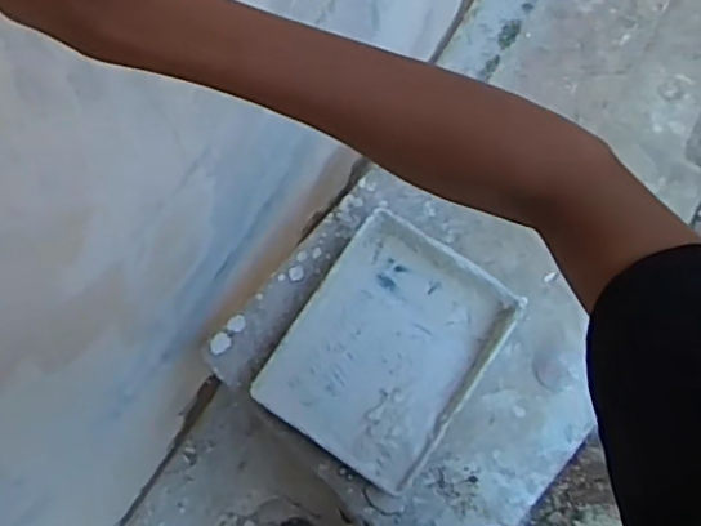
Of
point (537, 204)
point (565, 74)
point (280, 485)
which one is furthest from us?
point (565, 74)

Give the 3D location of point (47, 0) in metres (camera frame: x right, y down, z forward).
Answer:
(-0.140, -0.121, 0.340)

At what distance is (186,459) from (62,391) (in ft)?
2.664

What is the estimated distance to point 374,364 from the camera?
1171 millimetres

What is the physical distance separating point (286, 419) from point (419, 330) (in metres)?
0.255

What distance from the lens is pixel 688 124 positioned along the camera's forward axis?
6.319 feet

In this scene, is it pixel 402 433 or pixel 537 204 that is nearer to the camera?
pixel 537 204

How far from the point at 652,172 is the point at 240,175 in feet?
4.217

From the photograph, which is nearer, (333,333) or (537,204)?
(537,204)

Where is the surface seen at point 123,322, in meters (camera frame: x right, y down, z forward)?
(-0.295, 0.078, 0.957)

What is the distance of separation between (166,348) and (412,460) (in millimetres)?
421

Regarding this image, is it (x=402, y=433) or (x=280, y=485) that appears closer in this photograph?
(x=402, y=433)

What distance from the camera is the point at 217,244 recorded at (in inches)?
44.11

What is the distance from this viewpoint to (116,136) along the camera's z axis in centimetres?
70.7

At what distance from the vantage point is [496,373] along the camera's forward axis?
1205 mm

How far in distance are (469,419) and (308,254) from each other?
37.5 centimetres

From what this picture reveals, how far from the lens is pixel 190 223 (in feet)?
3.214

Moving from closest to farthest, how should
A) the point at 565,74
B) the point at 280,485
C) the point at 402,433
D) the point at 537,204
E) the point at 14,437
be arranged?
the point at 537,204 < the point at 14,437 < the point at 402,433 < the point at 280,485 < the point at 565,74

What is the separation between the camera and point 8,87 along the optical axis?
53.7 cm

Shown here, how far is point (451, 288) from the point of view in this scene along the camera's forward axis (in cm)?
122.6

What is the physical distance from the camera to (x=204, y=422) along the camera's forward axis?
5.485 feet

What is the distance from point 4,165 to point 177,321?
581 mm

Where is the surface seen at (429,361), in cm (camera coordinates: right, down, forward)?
(12.7, 15.8, 118.4)
